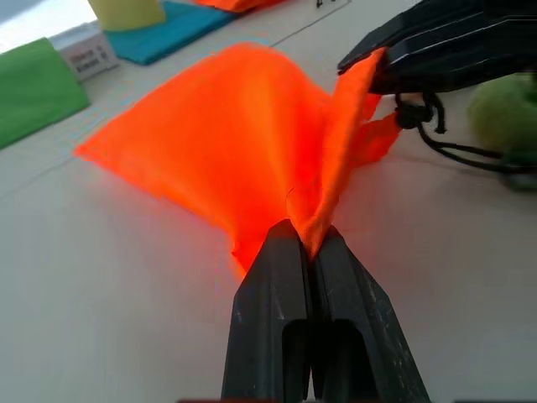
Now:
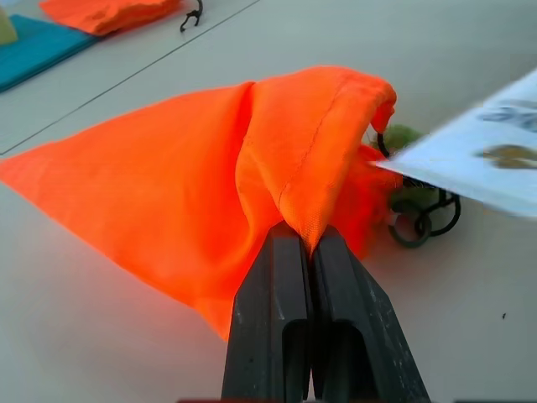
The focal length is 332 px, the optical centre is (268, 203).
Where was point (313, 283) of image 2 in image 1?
on the gripper
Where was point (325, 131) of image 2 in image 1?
moved
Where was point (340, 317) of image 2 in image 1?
on the gripper
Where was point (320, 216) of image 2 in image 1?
moved
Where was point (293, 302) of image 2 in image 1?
on the gripper
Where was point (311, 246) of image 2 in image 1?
on the gripper
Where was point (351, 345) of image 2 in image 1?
on the gripper
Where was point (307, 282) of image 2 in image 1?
on the gripper
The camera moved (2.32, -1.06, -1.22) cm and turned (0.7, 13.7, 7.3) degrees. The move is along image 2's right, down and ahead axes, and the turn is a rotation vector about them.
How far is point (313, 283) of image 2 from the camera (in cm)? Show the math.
Same point in image 1: it moves with the camera, so can't triangulate
Estimated depth ≈ 7.4 cm
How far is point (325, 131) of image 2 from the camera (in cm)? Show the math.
Same point in image 1: it moved, so can't triangulate
Estimated depth ≈ 10.3 cm
